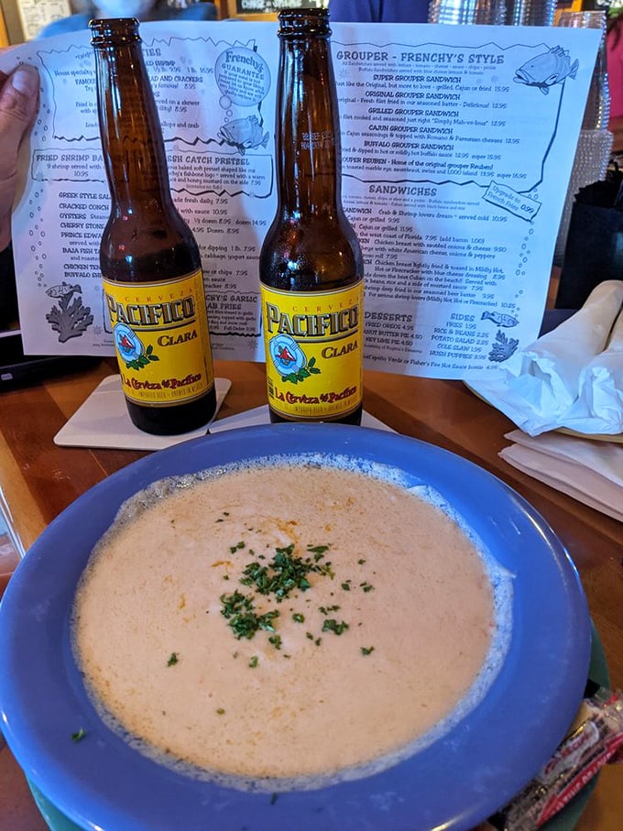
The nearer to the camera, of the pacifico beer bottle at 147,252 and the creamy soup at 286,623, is the creamy soup.
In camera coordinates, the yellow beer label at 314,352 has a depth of 52.6cm.
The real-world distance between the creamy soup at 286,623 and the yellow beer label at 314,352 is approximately 15.6cm.
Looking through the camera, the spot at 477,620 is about 42.5cm away.
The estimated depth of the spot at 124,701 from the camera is 40.0cm.
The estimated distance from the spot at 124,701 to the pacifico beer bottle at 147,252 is 25.0cm.
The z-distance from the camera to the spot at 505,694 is 38.5cm.
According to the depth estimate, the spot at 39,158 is 59.9cm from the camera.
